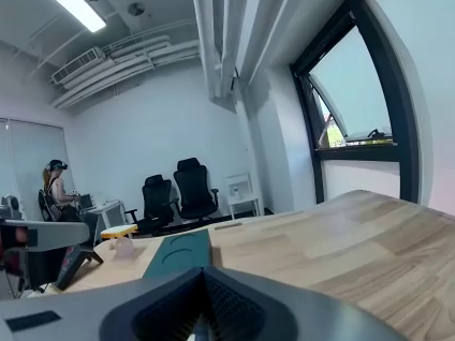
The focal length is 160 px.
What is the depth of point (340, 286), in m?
0.226
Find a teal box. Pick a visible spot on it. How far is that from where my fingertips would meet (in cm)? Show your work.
Where the fingertips would meet: pixel (194, 264), depth ≈ 10.7 cm
Teal box: pixel (179, 252), depth ≈ 40.6 cm
Forward = object depth − fingertip depth = 40.6 − 10.7 = 29.9 cm
Right of the fingertips ≈ -5.7 cm
Down from the fingertips ≈ 11.5 cm
Distance = √(forward² + right² + down²) = √(29.9² + (-5.7)² + 11.5²) = 32.5 cm
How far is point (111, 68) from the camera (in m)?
1.934
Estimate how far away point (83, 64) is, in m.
1.715
